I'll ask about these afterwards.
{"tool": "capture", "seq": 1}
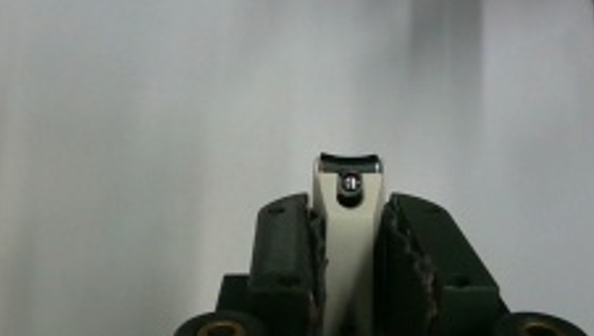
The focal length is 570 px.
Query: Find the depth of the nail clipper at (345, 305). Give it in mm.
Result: Close to 89 mm.
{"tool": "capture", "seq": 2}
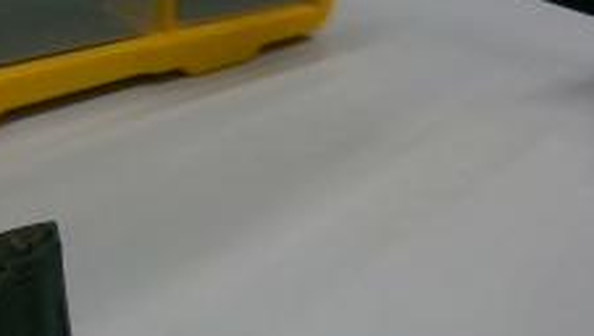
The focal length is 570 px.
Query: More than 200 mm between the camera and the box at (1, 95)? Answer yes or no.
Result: Yes
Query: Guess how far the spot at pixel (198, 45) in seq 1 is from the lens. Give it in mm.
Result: The camera is 313 mm from the spot at pixel (198, 45) in seq 1.
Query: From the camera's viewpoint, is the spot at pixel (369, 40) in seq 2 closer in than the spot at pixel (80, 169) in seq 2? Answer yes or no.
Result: No
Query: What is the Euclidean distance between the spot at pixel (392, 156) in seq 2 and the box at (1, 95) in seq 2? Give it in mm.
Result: approx 190 mm
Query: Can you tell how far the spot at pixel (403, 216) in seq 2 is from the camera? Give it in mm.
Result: Roughly 256 mm.
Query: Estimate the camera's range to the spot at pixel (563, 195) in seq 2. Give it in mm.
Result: Estimated at 292 mm.
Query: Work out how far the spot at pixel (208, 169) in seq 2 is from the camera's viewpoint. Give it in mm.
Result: It's about 267 mm away.
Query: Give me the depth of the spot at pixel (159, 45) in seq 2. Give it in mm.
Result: It's roughly 319 mm from the lens.
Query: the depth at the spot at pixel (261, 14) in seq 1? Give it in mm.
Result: Close to 320 mm.
